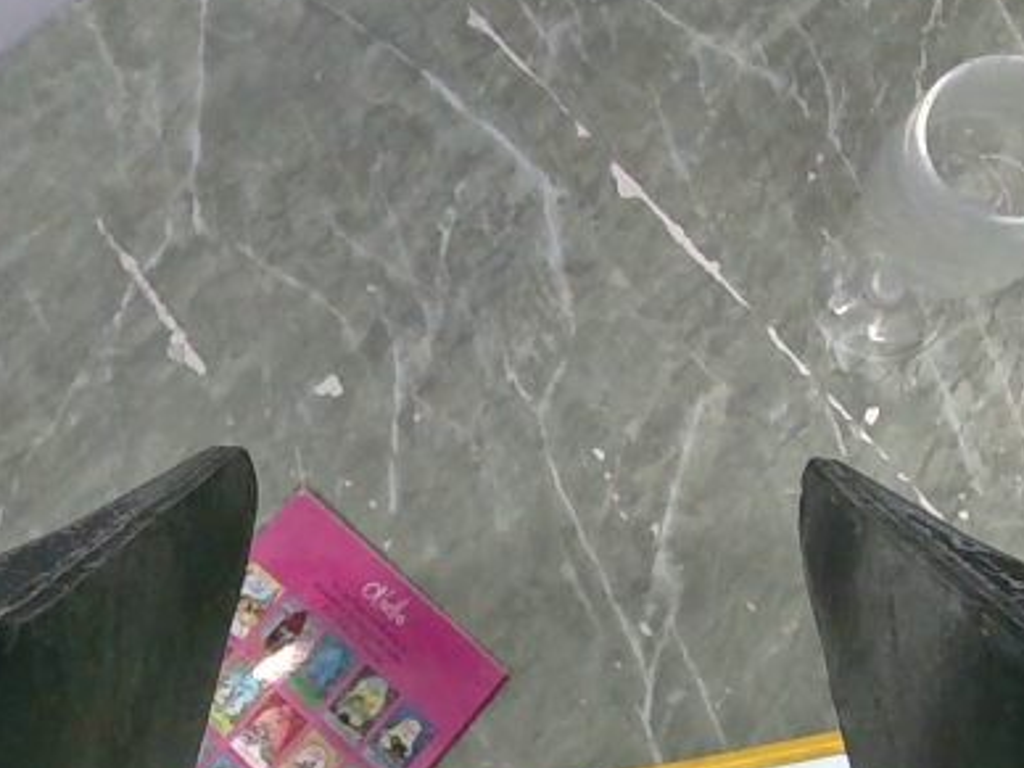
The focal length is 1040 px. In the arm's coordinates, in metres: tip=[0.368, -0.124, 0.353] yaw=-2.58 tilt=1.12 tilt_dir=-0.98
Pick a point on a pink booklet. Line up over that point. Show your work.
Pink booklet: pixel (352, 682)
Spot straight below the gripper: (602, 569)
Offset right in the picture ~ -0.115 m
Offset up in the picture ~ -0.051 m
Picture right, in the arm's axes = (cos(yaw), sin(yaw)) = (cos(-2.58), sin(-2.58)) = (-0.846, -0.533)
Picture up, in the arm's axes = (-sin(yaw), cos(yaw)) = (0.533, -0.846)
Move = offset right * picture right + offset up * picture up = -0.115 * (-0.846, -0.533) + (-0.051) * (0.533, -0.846) = (0.070, 0.104) m
Goal = tip + move = (0.368, -0.124) + (0.070, 0.104) = (0.438, -0.020) m
Distance to move = sqrt(0.070**2 + 0.104**2) = 0.125 m
Lined up already (within 0.02 m)? 0.125 >= 0.02, so no
